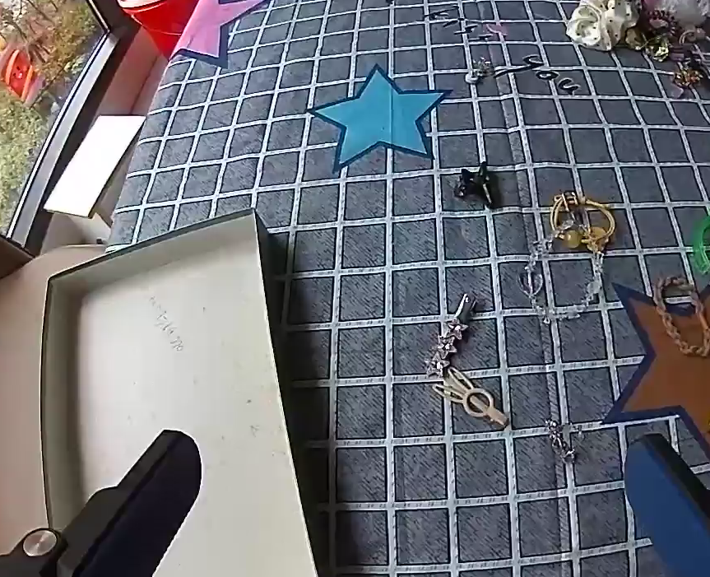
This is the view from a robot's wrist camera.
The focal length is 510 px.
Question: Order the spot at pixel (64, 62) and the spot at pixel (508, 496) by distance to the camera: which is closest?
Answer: The spot at pixel (508, 496).

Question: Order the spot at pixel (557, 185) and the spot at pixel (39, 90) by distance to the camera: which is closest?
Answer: The spot at pixel (557, 185).

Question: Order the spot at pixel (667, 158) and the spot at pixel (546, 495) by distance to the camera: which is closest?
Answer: The spot at pixel (546, 495).

